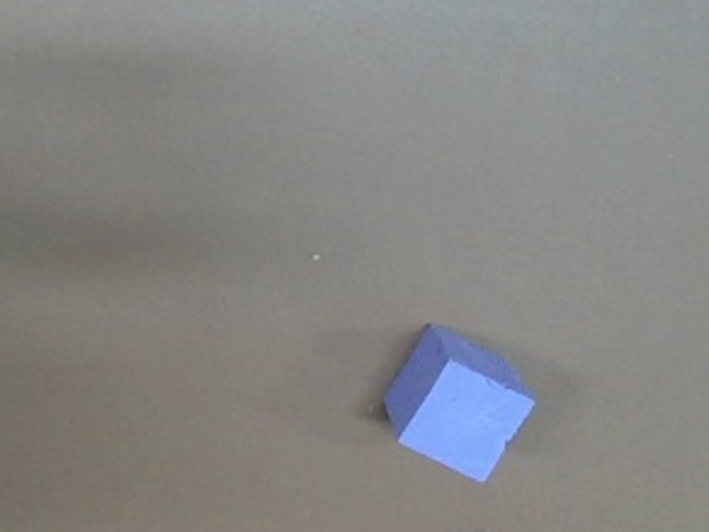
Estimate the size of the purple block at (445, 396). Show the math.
Real size ≈ 7.4 cm
Edges: (400, 370), (511, 435)
Size in pixels = √((511 − 400)² + (435 − 370)²) = 129 px
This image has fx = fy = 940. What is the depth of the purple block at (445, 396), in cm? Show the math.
Distance = focal length × real size ÷ size in pixels = 940 × 7.4 ÷ 129 = 53.9 cm
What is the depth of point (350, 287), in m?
0.58
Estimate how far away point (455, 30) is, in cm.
53.9
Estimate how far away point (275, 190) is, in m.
0.56
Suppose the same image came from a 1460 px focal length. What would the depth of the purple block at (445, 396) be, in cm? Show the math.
Distance = focal length × real size ÷ size in pixels = 1460 × 7.4 ÷ 129 = 83.8 cm
